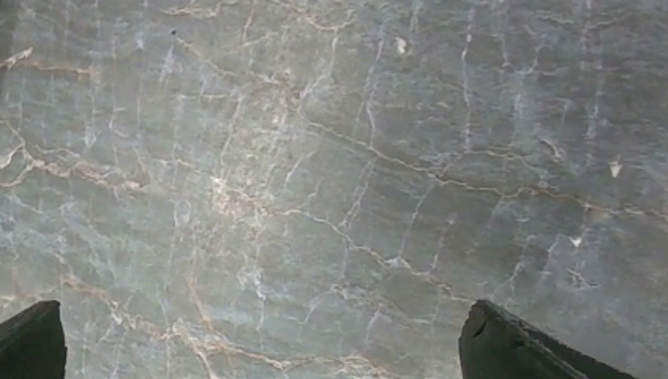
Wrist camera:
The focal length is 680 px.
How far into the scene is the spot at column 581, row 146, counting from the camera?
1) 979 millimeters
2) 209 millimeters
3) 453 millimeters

2

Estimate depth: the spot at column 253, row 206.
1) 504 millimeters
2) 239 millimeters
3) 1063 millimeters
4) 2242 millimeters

2

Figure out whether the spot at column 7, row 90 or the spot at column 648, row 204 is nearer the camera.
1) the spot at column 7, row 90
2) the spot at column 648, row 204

2

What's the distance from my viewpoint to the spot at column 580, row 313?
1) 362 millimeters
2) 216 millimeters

2

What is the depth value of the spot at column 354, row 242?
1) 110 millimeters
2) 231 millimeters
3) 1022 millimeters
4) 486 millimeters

2

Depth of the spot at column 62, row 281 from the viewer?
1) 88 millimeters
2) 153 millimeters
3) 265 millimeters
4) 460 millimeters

3

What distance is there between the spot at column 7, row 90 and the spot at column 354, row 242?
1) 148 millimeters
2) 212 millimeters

1

